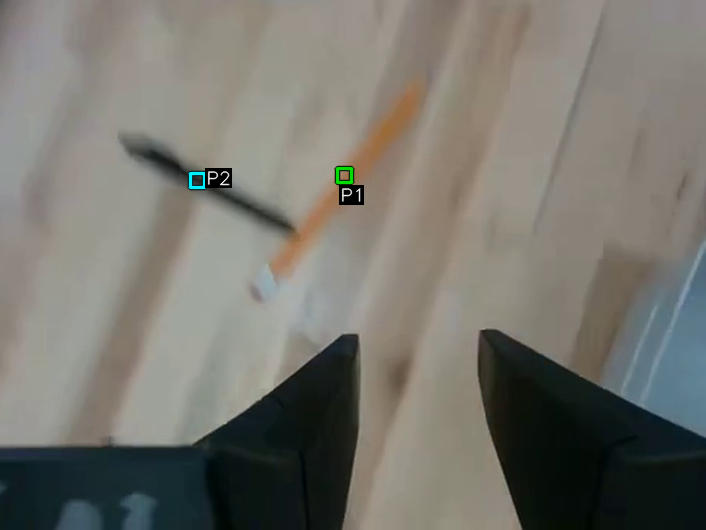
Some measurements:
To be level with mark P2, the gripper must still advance twenty-four centimetres.
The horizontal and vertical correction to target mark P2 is thirteen centimetres left and zero centimetres up.
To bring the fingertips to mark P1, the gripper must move three centimetres left, one centimetre up and twenty-three centimetres forward.
